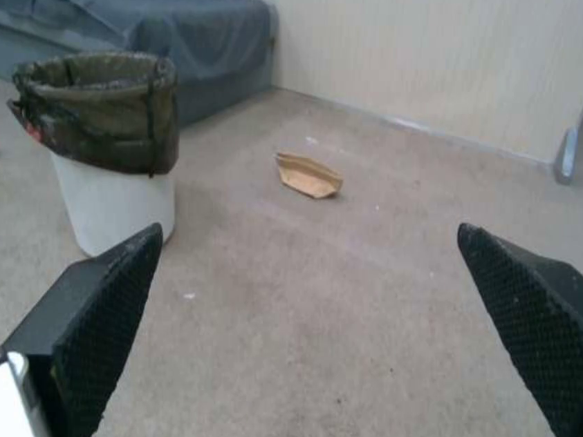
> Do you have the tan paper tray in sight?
yes
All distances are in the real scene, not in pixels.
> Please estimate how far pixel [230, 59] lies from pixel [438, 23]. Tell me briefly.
Just about 30.7 inches.
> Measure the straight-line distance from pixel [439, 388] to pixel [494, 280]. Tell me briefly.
18.2 inches or so.
